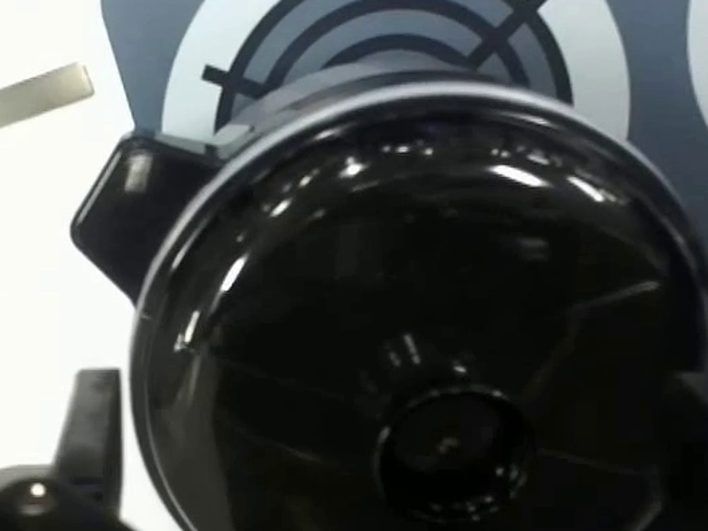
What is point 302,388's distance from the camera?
0.184m

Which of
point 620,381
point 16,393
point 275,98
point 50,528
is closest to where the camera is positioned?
point 50,528

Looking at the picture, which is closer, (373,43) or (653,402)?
(653,402)

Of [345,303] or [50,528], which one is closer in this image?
[50,528]

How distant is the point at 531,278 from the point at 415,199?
0.027 metres

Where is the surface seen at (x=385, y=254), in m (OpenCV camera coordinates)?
(0.005, -0.002, 0.179)

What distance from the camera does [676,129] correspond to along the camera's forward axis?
0.861ft

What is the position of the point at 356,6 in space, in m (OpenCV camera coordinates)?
(0.000, -0.062, 0.238)

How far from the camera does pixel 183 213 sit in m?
0.189

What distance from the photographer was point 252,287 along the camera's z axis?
178 millimetres

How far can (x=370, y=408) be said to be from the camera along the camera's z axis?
0.185m

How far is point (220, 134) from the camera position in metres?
0.226

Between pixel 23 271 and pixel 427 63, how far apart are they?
11.7 cm

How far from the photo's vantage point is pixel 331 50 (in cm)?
24.1

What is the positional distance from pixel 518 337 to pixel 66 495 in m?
0.100

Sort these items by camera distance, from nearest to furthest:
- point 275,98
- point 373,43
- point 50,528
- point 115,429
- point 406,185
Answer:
point 50,528
point 115,429
point 406,185
point 275,98
point 373,43

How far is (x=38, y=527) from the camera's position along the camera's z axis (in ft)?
0.346

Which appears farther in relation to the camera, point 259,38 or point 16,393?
point 16,393

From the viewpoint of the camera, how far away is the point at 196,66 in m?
0.238

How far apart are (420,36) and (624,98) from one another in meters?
0.054

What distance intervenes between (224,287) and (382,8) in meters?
0.094

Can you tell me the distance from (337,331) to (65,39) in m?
0.107

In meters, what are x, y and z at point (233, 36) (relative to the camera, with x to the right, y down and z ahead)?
(-0.029, -0.055, 0.237)
